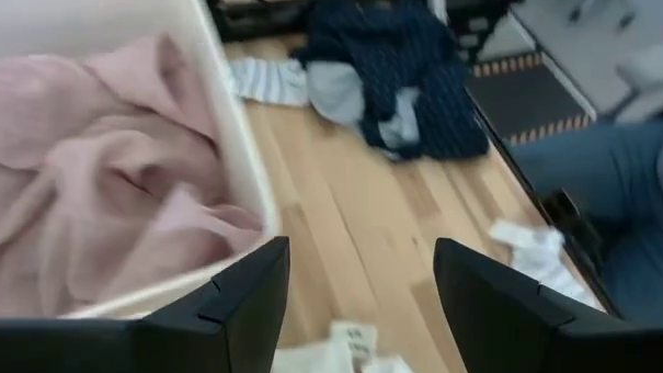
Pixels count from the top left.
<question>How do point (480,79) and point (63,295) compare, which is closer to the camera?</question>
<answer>point (63,295)</answer>
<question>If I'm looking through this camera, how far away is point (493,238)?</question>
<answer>46 centimetres</answer>
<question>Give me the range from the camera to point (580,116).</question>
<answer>179 centimetres</answer>
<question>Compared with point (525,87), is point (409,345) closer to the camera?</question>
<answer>yes</answer>
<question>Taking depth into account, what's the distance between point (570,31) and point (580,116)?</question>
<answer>72 centimetres</answer>
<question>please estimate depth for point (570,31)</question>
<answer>216 centimetres</answer>
